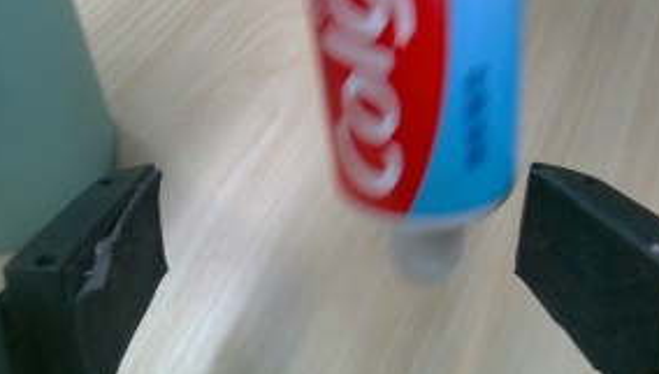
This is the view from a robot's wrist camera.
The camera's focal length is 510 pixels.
Which is at a greater distance from the camera, the point at 33,307 or the point at 281,351?
the point at 281,351
Is the point at 546,29 more distant from the camera than 10 centimetres?
yes
Camera-to-point at 581,61 range?
approx. 22.3 centimetres
i need the depth for the point at 221,89
approx. 19.9 centimetres
I'd like the distance from the camera to the point at 291,54.
approx. 21.1 centimetres
What's the camera depth reading for the point at 377,351?
approx. 16.1 centimetres
Length of the straight line joining the point at 377,351 and the point at 221,89?
approx. 11.4 centimetres
